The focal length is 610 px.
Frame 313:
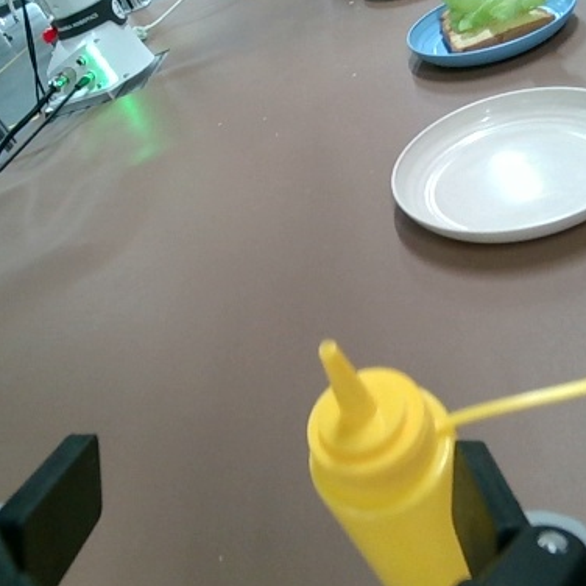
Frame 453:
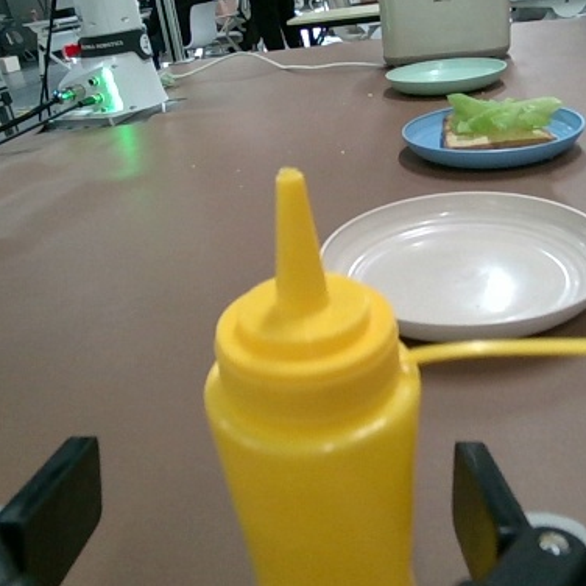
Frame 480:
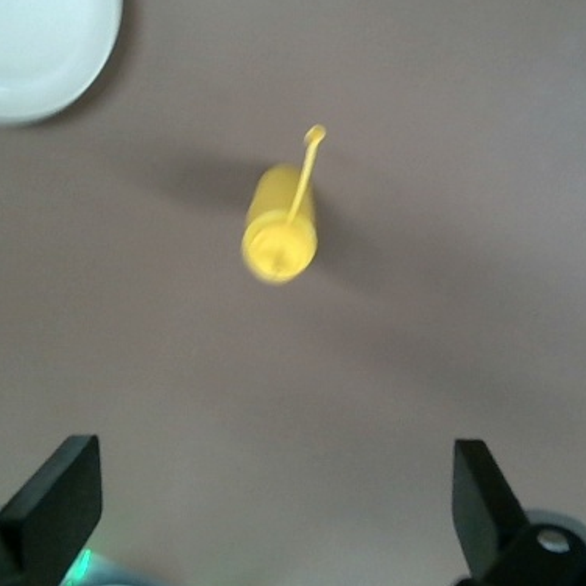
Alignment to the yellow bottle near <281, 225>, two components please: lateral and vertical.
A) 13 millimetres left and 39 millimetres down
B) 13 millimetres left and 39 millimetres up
B)

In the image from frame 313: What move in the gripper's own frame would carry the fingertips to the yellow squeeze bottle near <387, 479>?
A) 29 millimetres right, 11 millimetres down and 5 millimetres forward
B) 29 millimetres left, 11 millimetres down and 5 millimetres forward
A)

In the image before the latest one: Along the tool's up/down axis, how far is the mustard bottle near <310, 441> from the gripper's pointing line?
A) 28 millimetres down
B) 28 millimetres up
B)

